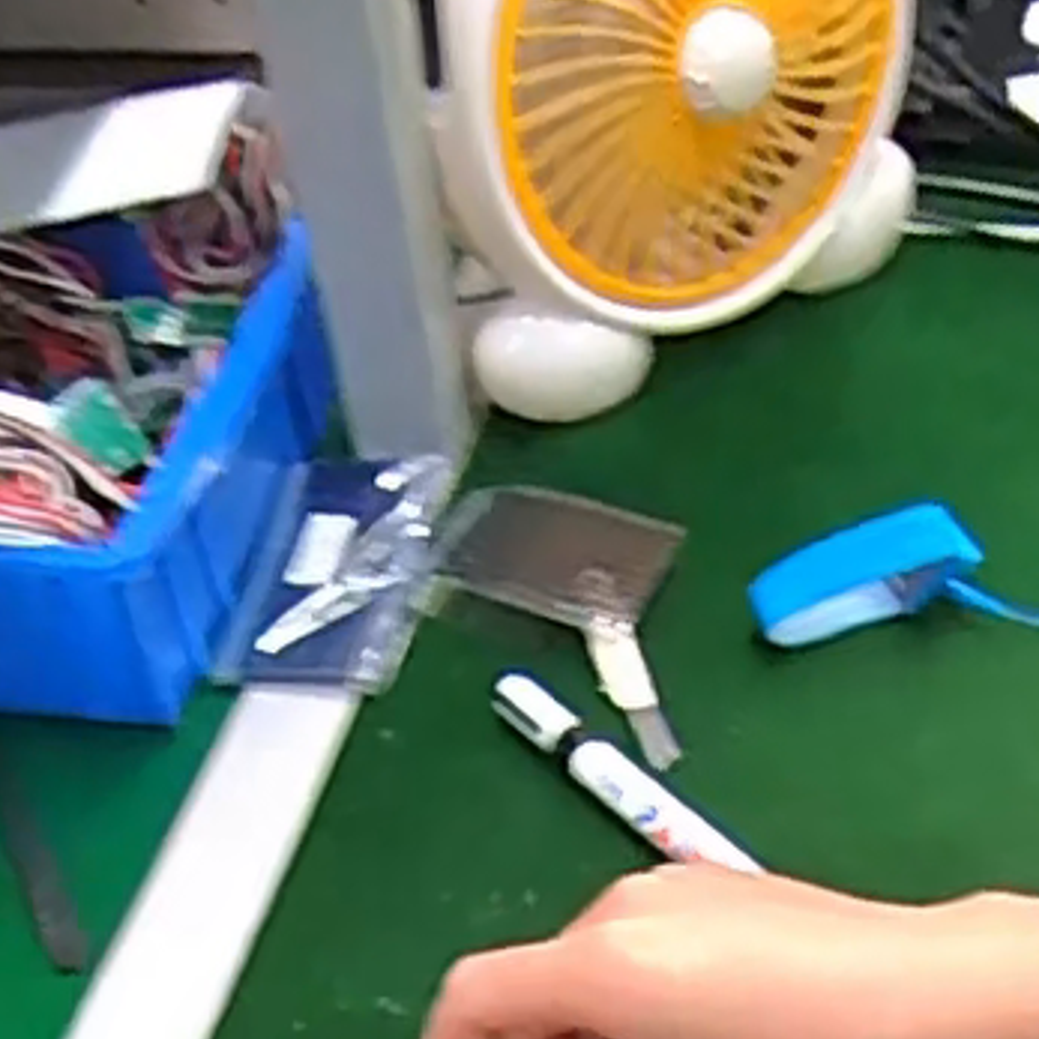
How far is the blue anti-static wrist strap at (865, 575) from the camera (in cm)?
57.4
